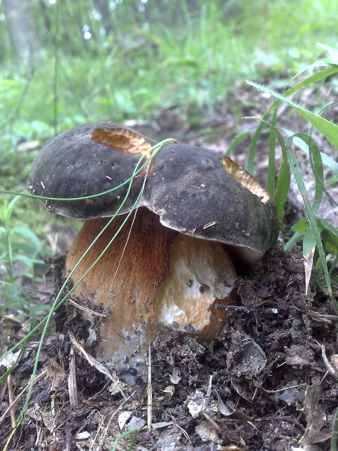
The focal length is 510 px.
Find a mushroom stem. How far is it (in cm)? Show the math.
Pixel: (148, 286)
Opposite edges: (74, 291), (234, 278)
Apparent size = sqrt((234 - 74)^2 + (291 - 278)^2) = 161 px
True size: about 8.3 cm
Distance = focal length * true size / apparent size = 510 * 8.3 / 161 = 26.3 cm
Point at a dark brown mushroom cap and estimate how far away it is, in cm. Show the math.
Pixel: (166, 192)
Opposite edges: (37, 155), (275, 216)
Apparent size = sqrt((275 - 37)^2 + (216 - 155)^2) = 246 px
True size: about 11.6 cm
Distance = focal length * true size / apparent size = 510 * 11.6 / 246 = 24.0 cm
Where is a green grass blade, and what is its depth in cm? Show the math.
Pixel: (309, 215)
Opposite edges: (289, 147), (332, 298)
Apparent size = sqrt((332 - 289)^2 + (298 - 147)^2) = 157 px
True size: about 7.5 cm
Distance = focal length * true size / apparent size = 510 * 7.5 / 157 = 24.4 cm
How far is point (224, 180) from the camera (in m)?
0.24
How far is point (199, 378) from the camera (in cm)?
24.0
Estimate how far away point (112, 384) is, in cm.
24.6
